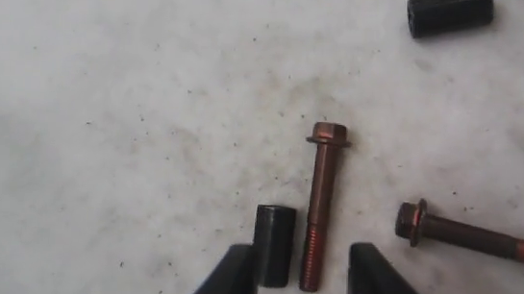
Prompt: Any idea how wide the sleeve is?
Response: 1.8 cm.

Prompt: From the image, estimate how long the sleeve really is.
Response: 3.5 cm.

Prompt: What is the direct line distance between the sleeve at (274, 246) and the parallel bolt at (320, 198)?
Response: 2.9 cm.

